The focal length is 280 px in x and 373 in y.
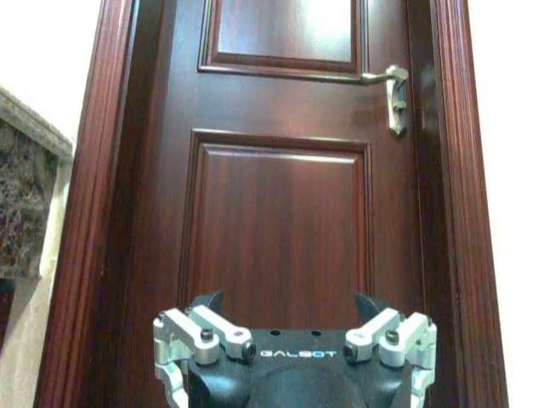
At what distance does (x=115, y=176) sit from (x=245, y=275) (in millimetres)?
318

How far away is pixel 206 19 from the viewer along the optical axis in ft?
2.48

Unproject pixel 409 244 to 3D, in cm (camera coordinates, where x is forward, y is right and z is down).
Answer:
(66.3, 32.1, 6.6)

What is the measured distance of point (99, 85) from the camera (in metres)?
0.58

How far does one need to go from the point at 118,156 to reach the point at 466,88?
757 millimetres

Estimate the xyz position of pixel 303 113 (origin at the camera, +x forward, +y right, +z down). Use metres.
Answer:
(0.713, 0.071, -0.182)

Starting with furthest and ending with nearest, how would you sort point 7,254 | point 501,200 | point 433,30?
point 433,30, point 501,200, point 7,254

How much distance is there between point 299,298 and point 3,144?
22.64 inches

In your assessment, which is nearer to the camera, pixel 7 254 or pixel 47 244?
pixel 7 254

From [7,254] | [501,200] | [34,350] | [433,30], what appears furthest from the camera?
[433,30]

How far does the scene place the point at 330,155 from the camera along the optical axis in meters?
0.70

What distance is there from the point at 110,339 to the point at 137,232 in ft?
0.58

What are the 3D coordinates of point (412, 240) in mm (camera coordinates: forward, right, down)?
(665, 330, 59)

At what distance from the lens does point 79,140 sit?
55.8 cm

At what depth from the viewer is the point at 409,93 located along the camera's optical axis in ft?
2.37

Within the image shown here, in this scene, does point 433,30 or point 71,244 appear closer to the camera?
point 71,244

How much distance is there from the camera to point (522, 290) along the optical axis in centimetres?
55.6

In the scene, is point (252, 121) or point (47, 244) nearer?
point (47, 244)

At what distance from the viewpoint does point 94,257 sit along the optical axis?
0.53 meters

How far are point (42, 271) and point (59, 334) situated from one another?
0.10 metres

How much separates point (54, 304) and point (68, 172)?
193mm

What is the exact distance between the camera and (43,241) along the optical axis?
20.56 inches

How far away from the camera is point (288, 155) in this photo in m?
0.69
